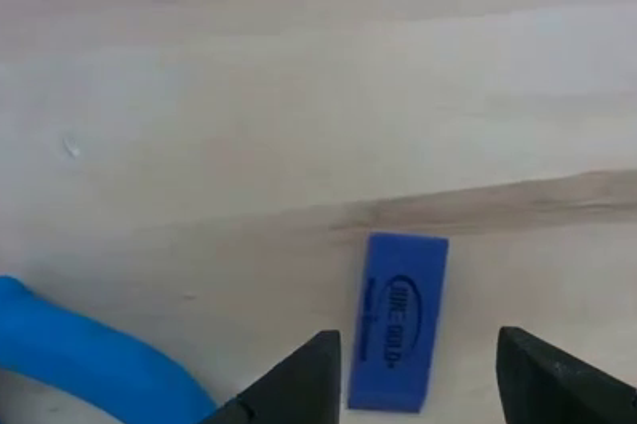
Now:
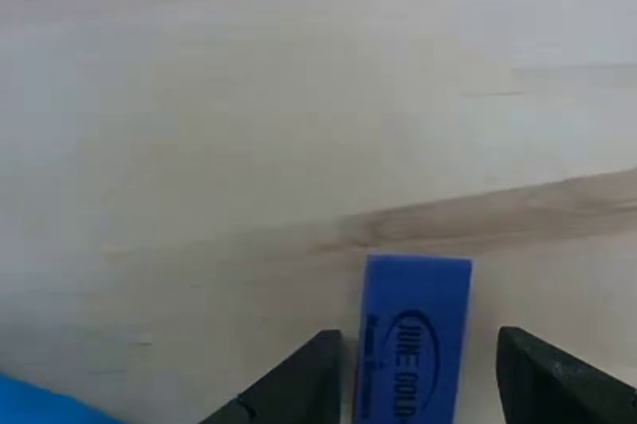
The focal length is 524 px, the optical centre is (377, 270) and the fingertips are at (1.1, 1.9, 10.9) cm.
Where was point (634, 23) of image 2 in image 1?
[573, 66]
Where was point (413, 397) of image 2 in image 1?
[400, 345]
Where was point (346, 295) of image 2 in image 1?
[350, 264]
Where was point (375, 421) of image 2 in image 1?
[370, 364]
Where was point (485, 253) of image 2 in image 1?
[459, 234]
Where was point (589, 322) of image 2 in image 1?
[538, 293]
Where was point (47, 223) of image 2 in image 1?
[122, 198]
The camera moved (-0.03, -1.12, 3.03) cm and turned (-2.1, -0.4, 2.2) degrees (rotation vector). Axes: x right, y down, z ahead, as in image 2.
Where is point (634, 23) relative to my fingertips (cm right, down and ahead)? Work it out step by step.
Match in image 1: (573, 66)
Lens distortion: small
With the camera's turn undone = (573, 66) rotated by (2.1, 0.4, -2.2) degrees = (572, 35)
Parallax in x = 572 - 634 = -62 px
Pixels from centre = 572 - 377 = 195 px
Depth = (focal length * move right - pixels from centre * move ahead) / parallax = (524 * (-0.03) - 195 * 3.03) / (-62) = (-15.72 - 590.85) / (-62) = -606.57 / (-62) = 9.8 cm
Right of the camera = (x - centre x) * depth / focal length = (634 - 377) * 9.8 / 524 = 4.8 cm
Down from the camera = (y - centre y) * depth / focal length = (23 - 270) * 9.8 / 524 = -4.6 cm
From the fingertips = (right, down, depth) - fingertips = (4.8, -4.6, 9.8) - (1.1, 1.9, 10.9) = (3.7, -6.5, -1.1) cm
Is that point where the fingertips would close? no
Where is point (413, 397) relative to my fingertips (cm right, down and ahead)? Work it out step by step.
Match in image 1: (400, 345)
Lens distortion: small
With the camera's turn undone = (400, 345) rotated by (2.1, 0.4, -2.2) degrees = (406, 325)
Parallax in y = 325 - 397 = -72 px
Pixels from centre = 325 - 270 = 55 px
Depth = (focal length * move down - pixels from centre * move ahead) / parallax = (524 * (-1.12) - 55 * 3.03) / (-72) = (-586.88 - 166.65) / (-72) = -753.53 / (-72) = 10.5 cm
Right of the camera = (x - centre x) * depth / focal length = (413 - 377) * 10.5 / 524 = 0.7 cm
Down from the camera = (y - centre y) * depth / focal length = (397 - 270) * 10.5 / 524 = 2.5 cm
From the fingertips = (right, down, depth) - fingertips = (0.7, 2.5, 10.5) - (1.1, 1.9, 10.9) = (-0.4, 0.6, -0.4) cm
Is that point where the fingertips would close? yes
